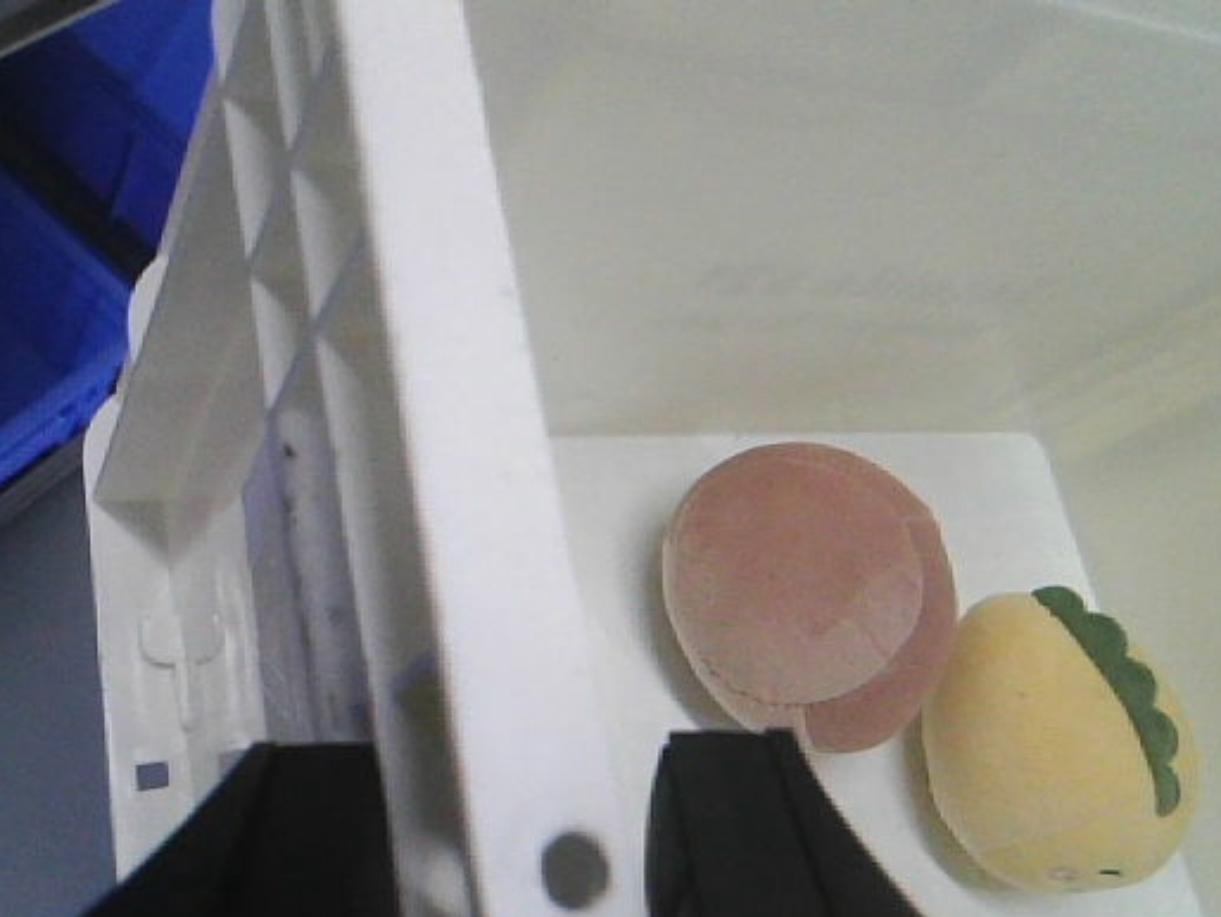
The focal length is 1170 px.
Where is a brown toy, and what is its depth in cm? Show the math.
Location: (799, 583)
Endpoints: (663, 545), (950, 638)
Apparent span = sqrt((950 - 663)^2 + (638 - 545)^2) = 302 px
Real span ≈ 8.0 cm
Depth = focal length * real span / apparent span = 1170 * 8.0 / 302 = 31.0 cm
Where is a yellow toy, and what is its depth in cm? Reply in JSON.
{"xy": [1048, 749], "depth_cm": 33.5}
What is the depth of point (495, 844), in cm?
8.3
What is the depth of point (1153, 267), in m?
0.348
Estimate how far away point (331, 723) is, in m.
0.123
